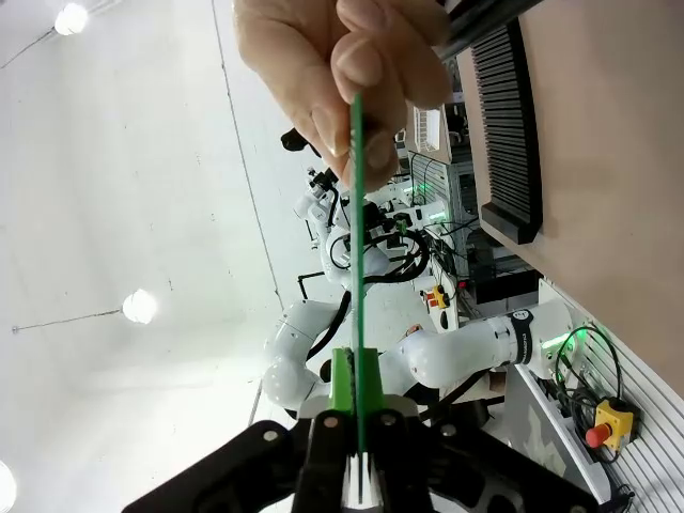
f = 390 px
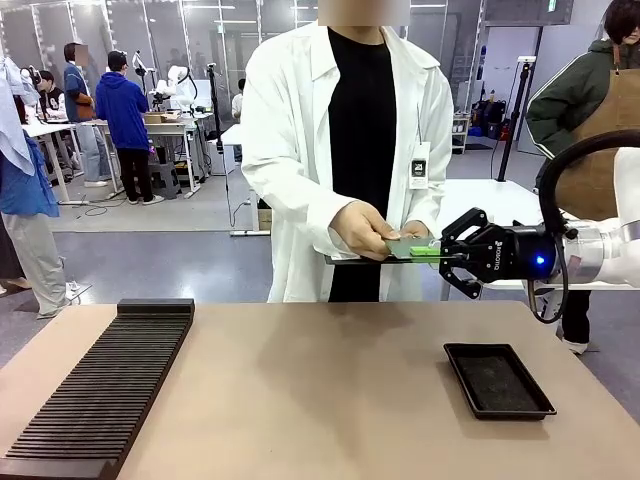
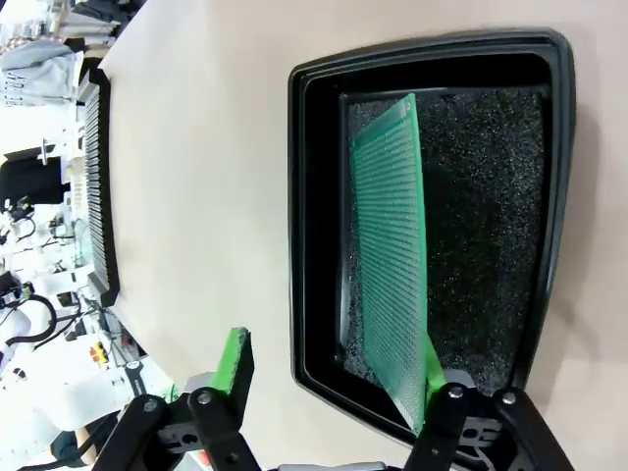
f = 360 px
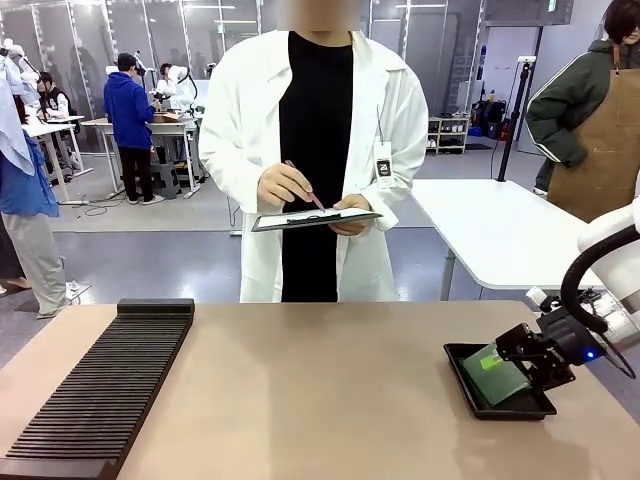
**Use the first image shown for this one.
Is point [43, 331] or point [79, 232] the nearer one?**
point [43, 331]

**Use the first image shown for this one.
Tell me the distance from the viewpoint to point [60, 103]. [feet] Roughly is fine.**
13 feet

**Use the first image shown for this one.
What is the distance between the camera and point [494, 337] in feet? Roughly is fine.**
3 feet

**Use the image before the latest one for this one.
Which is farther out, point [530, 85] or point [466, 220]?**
point [466, 220]

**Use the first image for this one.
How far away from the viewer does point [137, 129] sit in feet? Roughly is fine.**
14 feet

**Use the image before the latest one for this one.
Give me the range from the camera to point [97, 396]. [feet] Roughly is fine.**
2 feet

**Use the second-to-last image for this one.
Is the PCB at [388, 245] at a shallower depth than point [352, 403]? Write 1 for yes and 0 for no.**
1

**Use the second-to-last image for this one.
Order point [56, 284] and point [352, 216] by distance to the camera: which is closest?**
point [352, 216]

